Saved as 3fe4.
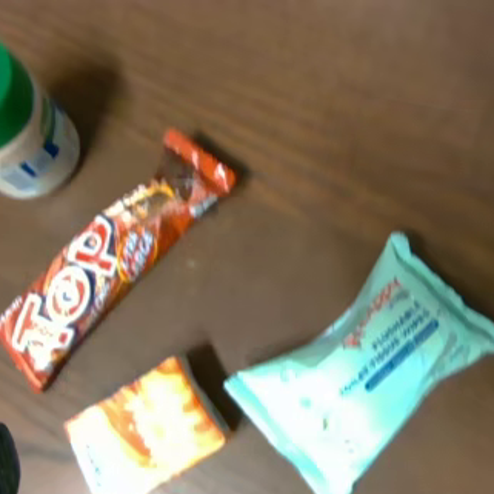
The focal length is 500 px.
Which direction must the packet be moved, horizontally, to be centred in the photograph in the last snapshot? left
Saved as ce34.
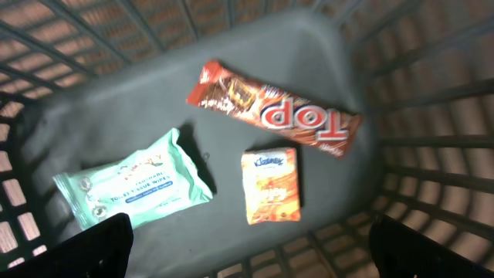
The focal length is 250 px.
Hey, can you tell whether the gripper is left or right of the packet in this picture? right
